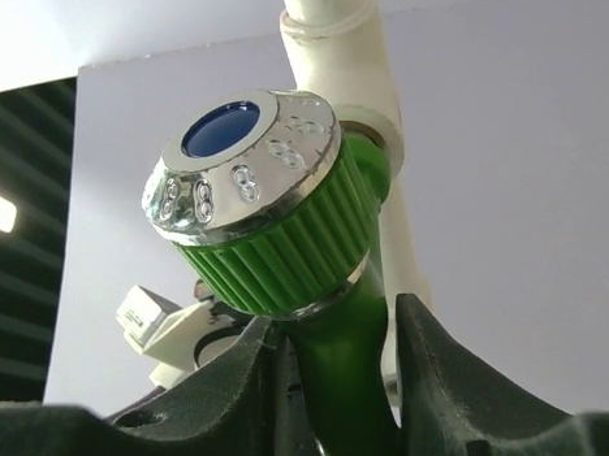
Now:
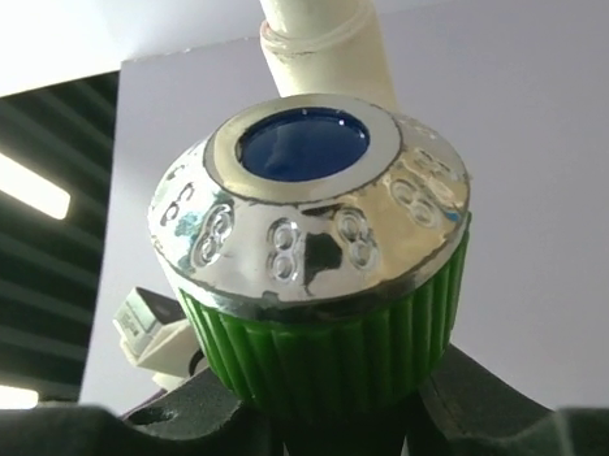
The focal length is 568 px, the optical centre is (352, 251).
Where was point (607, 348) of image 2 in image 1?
[566, 339]
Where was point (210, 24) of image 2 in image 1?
[171, 30]
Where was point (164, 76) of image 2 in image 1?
[124, 82]
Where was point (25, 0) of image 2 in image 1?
out of view
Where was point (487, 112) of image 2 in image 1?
[446, 116]
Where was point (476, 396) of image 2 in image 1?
on the gripper
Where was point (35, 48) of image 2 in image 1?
out of view
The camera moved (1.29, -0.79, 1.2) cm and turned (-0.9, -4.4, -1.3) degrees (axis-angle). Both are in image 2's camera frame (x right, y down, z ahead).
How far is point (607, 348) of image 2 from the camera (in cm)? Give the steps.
In image 1: (566, 339)
Lens distortion: small
Corrected for the turn = (566, 339) rotated by (0.9, 4.4, 1.3) degrees = (615, 338)
Parallax in y = 338 − 348 = -10 px
Pixels from centre = 338 − 251 = 87 px
Depth = (focal length × move down − pixels from centre × move ahead) ÷ parallax = (568 × (-0.79) − 87 × 1.2) ÷ (-10) = (-448.72 − 104.4) ÷ (-10) = -553.12 ÷ (-10) = 55.3 cm
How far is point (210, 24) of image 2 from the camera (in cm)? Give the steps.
In image 1: (171, 30)
Lens distortion: small
Corrected for the turn = (171, 30) rotated by (0.9, 4.4, 1.3) degrees = (222, 21)
Parallax in x = 222 − 210 = 12 px
Pixels from centre = 222 − 352 = -130 px
Depth = (focal length × move right − pixels from centre × move ahead) ÷ parallax = (568 × 1.29 − (-130) × 1.2) ÷ 12 = (732.72 − (-156)) ÷ 12 = 888.72 ÷ 12 = 74.1 cm
